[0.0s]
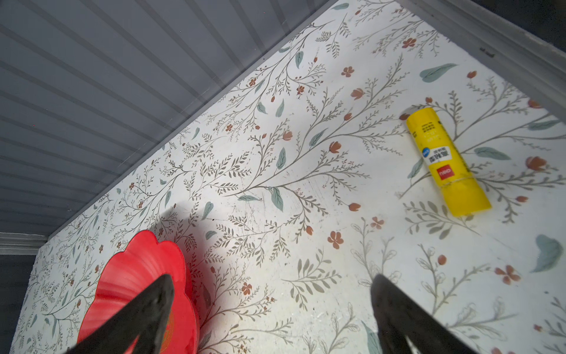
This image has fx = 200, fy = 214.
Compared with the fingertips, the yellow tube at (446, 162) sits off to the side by 15.1 cm to the right.
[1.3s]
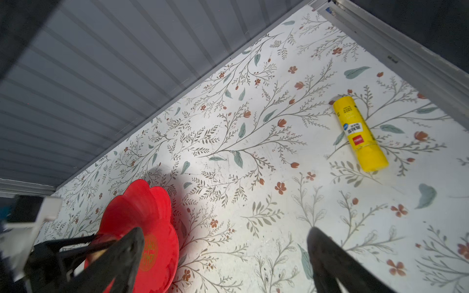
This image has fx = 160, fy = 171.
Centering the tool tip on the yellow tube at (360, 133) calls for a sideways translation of 16.9 cm to the right.
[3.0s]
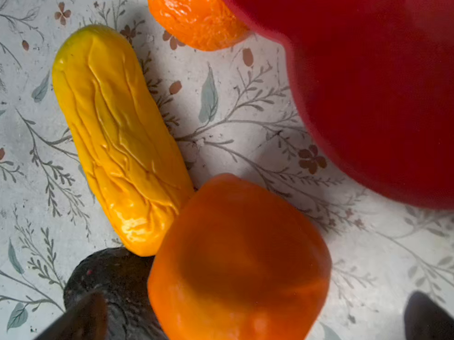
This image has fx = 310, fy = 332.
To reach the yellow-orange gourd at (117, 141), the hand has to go left.
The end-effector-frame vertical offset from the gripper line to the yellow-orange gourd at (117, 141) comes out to 1.4 cm up.
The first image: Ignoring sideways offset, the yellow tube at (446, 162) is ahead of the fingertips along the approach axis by 9.2 cm.
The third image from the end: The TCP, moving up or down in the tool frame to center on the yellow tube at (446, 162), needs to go 1.8 cm up.
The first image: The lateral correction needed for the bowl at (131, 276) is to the left.
